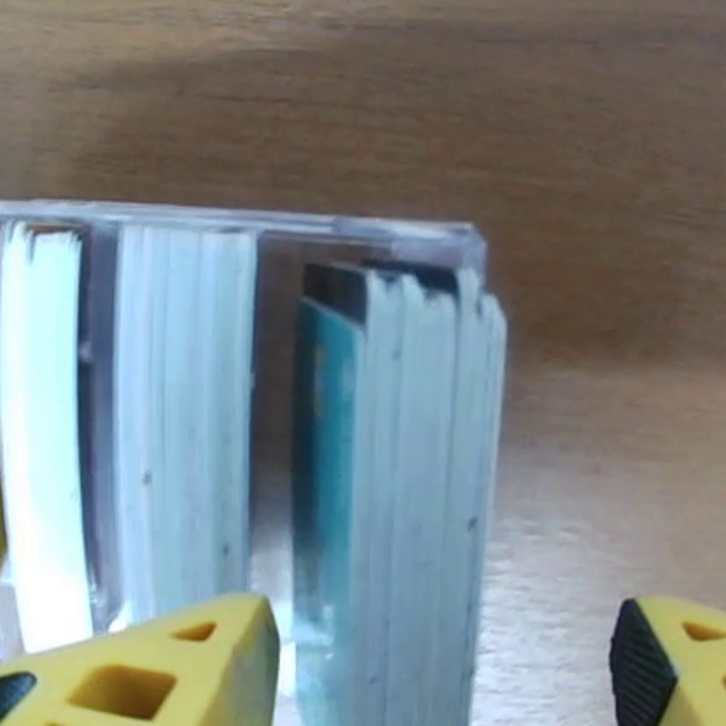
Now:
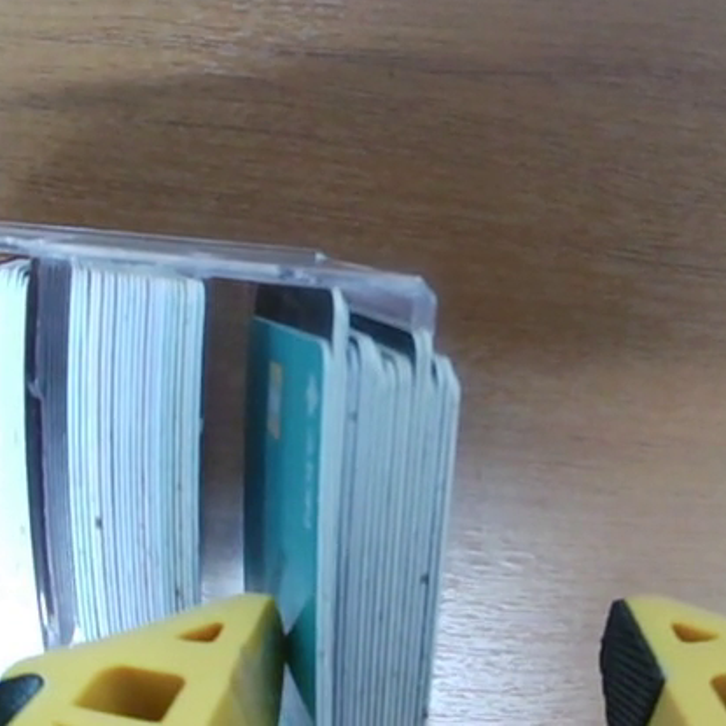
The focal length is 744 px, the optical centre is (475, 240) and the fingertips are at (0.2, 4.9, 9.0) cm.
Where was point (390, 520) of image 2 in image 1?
[436, 463]
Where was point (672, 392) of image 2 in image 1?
out of view
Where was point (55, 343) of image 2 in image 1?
[106, 306]
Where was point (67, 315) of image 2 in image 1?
[118, 275]
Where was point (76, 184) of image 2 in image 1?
[128, 161]
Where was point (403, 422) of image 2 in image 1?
[447, 360]
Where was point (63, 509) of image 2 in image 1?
[113, 473]
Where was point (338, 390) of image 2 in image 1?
[380, 332]
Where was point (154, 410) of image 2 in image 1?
[205, 363]
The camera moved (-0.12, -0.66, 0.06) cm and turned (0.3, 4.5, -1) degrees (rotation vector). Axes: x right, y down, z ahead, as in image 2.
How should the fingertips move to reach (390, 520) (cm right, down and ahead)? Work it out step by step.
Match in image 1: (436, 463)
Lens distortion: too large to triangulate
Estimated depth ≈ 8.5 cm
Right of the camera ≈ -1.0 cm
Down from the camera ≈ 3.4 cm
Offset = (right, down, depth) − fingertips = (-1.0, 3.4, 8.5) − (0.2, 4.9, 9.0) = (-1.2, -1.5, -0.5) cm
If I closed now, would that point be between the fingertips? maybe
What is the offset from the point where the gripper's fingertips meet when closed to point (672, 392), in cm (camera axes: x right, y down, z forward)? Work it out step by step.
Match in image 1: out of view, so can't triangulate
Estimated depth ≈ 16.8 cm
Right of the camera ≈ 4.7 cm
Down from the camera ≈ 3.6 cm
Offset = (right, down, depth) − fingertips = (4.7, 3.6, 16.8) − (0.2, 4.9, 9.0) = (4.5, -1.3, 7.8) cm
If I closed now, would that point be between the fingertips? no
